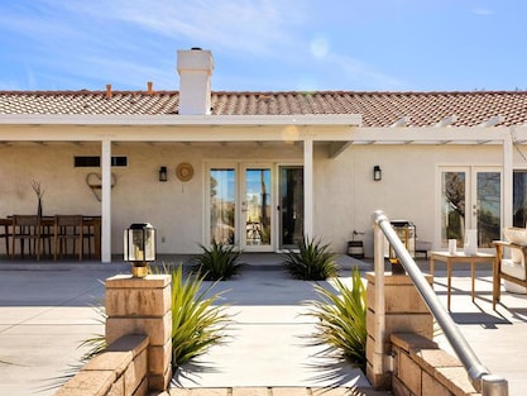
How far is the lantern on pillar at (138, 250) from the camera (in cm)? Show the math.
Edges: (140, 222), (140, 278)
Real span ≈ 31.9 cm
Span in pixels = 278 − 222 = 56 px
Focal length ≈ 500 px
Depth = focal length × real span / span in pixels = 500 × 31.9 / 56 = 284.8 cm
